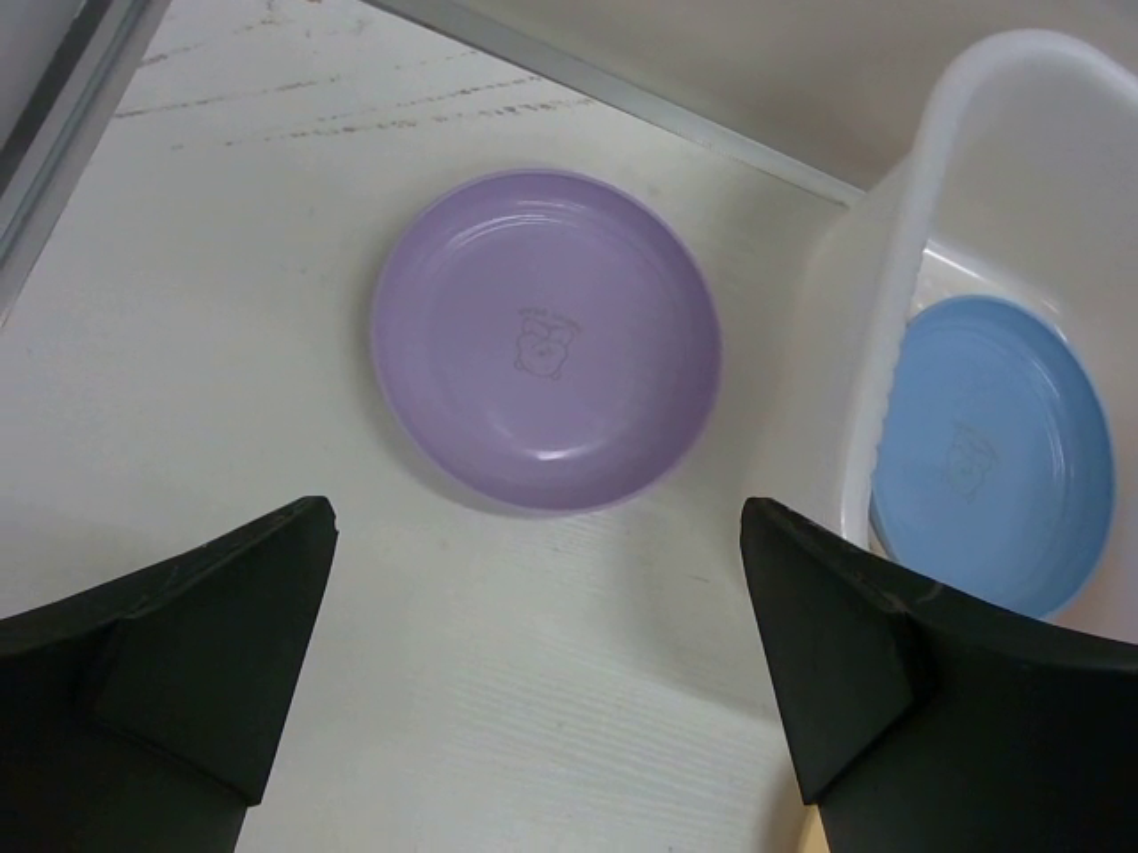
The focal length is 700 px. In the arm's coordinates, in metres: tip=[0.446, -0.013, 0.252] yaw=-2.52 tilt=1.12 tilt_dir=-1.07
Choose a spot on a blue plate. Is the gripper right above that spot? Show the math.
Blue plate: pixel (993, 478)
Spot straight below the gripper: (460, 559)
Offset right in the picture ≈ 0.331 m
Offset up in the picture ≈ 0.048 m
Picture right, in the arm's axes = (cos(yaw), sin(yaw)) = (cos(-2.52), sin(-2.52)) = (-0.813, -0.582)
Picture up, in the arm's axes = (-sin(yaw), cos(yaw)) = (0.582, -0.813)
Move = offset right × picture right + offset up × picture up = 0.331 × (-0.813, -0.582) + 0.048 × (0.582, -0.813) = (-0.241, -0.232) m
New position = tip + move = (0.446, -0.013) + (-0.241, -0.232) = (0.205, -0.245) m
Length of the move = √((-0.241)² + (-0.232)²) = 0.335 m
Lined up (within 0.02 m)? 0.335 ≥ 0.02, so no
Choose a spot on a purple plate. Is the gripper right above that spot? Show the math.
Purple plate: pixel (546, 327)
Spot straight below the gripper: (460, 559)
Offset right in the picture ≈ 0.046 m
Offset up in the picture ≈ 0.133 m
Picture right, in the arm's axes = (cos(yaw), sin(yaw)) = (cos(-2.52), sin(-2.52)) = (-0.813, -0.582)
Picture up, in the arm's axes = (-sin(yaw), cos(yaw)) = (0.582, -0.813)
Move = offset right × picture right + offset up × picture up = 0.046 × (-0.813, -0.582) + 0.133 × (0.582, -0.813) = (0.040, -0.135) m
New position = tip + move = (0.446, -0.013) + (0.040, -0.135) = (0.486, -0.148) m
Length of the move = √(0.040² + (-0.135)²) = 0.141 m
Lined up (within 0.02 m)? 0.141 ≥ 0.02, so no
